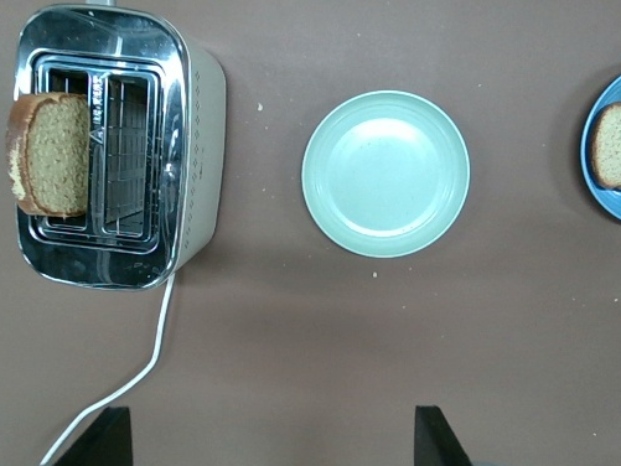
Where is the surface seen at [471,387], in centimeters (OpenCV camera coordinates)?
(21.7, 20.8, 64.6)

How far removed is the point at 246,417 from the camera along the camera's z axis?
26.10 inches

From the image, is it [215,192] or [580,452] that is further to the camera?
[580,452]

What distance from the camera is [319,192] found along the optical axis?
58.8 centimetres

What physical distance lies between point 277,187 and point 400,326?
0.24 metres

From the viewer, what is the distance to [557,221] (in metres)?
0.60

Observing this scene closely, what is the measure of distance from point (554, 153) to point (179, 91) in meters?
0.45

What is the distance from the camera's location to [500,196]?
0.60 m

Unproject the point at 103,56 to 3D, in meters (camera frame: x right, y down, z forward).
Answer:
(-0.174, -0.149, 0.400)

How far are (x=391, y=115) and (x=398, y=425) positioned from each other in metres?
0.41

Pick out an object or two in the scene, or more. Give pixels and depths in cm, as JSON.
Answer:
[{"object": "toaster", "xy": [196, 143], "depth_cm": 44.9}]

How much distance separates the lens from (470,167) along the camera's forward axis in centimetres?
59.1

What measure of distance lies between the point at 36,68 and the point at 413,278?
46.9 centimetres

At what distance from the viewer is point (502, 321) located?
0.63 m

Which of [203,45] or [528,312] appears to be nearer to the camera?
[203,45]

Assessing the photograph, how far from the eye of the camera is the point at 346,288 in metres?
0.62

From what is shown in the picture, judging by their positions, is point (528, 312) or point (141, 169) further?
point (528, 312)

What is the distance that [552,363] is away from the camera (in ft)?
2.09
